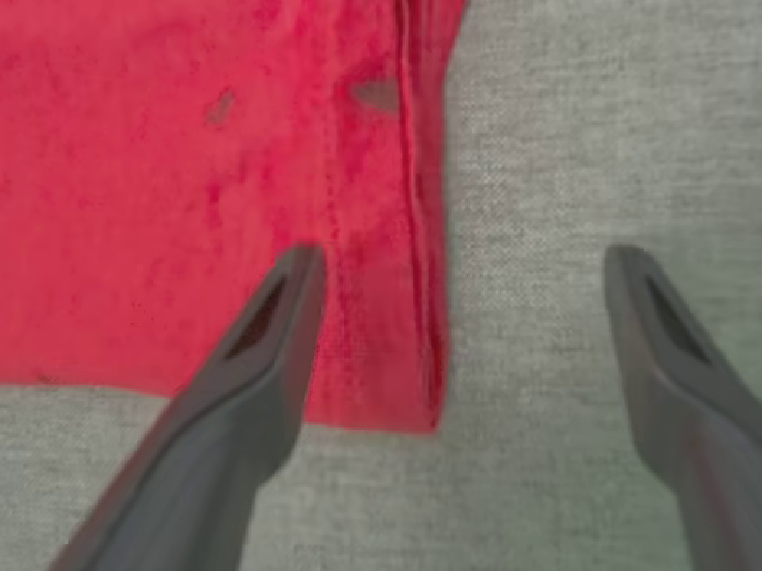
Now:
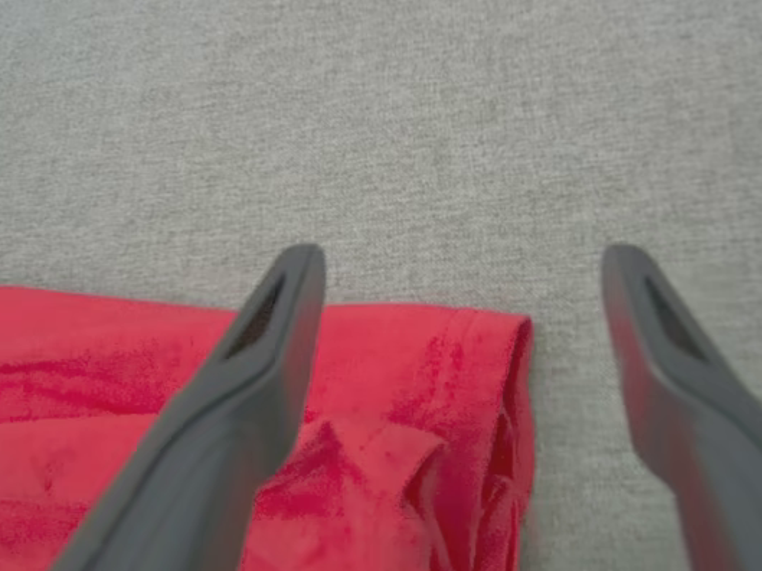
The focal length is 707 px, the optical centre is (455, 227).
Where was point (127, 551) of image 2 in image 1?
on the gripper
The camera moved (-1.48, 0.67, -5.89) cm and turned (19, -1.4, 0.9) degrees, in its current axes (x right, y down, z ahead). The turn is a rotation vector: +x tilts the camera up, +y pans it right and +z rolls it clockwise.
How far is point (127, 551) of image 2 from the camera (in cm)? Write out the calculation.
Match in image 1: it moves with the camera, so can't triangulate
Estimated depth ≈ 6.3 cm
